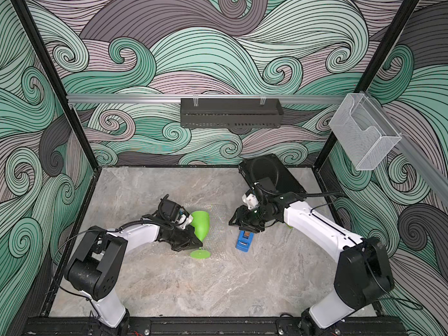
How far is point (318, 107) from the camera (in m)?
1.028
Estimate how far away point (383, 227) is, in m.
0.852
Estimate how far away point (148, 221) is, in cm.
66.7
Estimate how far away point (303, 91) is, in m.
0.968
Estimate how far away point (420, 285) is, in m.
0.709
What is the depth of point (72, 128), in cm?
106.6
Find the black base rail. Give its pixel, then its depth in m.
(39, 327), 0.764 m
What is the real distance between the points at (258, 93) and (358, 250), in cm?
71.9
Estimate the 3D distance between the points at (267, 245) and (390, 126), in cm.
59.3
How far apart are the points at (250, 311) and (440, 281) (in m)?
0.543
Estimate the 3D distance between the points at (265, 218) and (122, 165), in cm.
85.5
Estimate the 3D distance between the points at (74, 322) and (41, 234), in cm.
33.0
